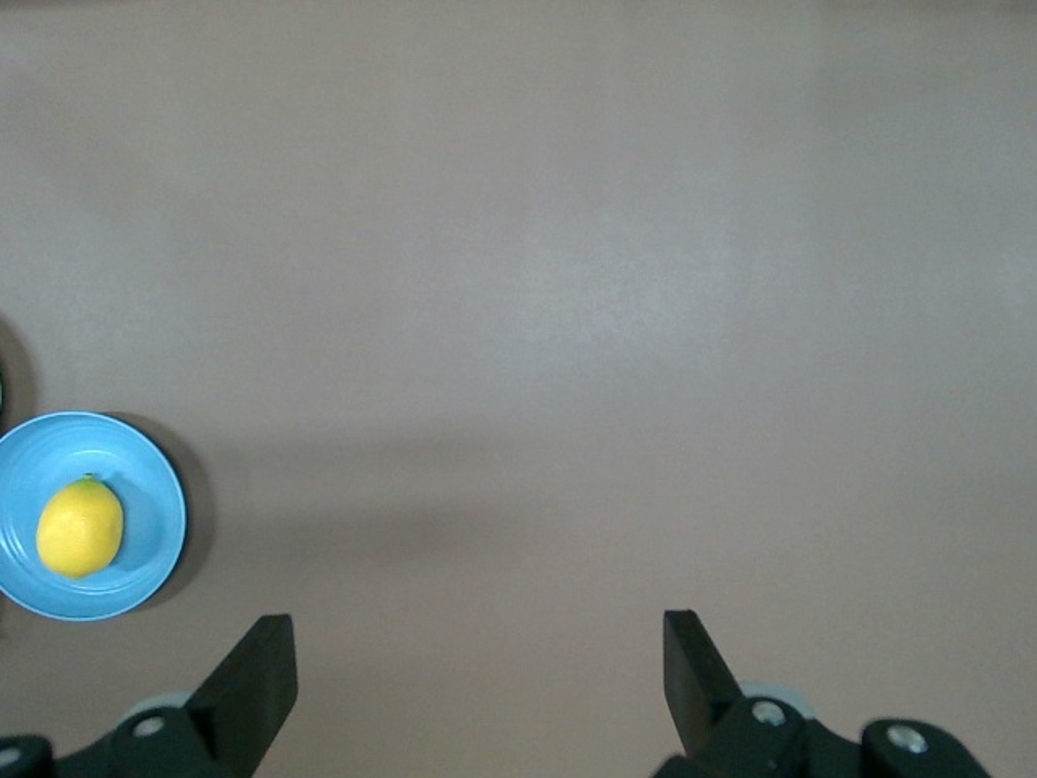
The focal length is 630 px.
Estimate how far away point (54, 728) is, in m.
0.61
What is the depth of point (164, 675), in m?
0.61
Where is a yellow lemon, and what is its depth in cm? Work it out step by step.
Location: (81, 529)
Endpoints: (50, 500), (111, 561)
Size in the image = √((111 - 50)² + (561 - 500)²) = 86 px
Actual size ≈ 7.4 cm
Depth = focal length · actual size / size in the image = 630 · 7.4 / 86 = 54.2 cm
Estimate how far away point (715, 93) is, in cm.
59.6
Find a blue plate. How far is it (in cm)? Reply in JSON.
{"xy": [151, 495], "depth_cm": 59.4}
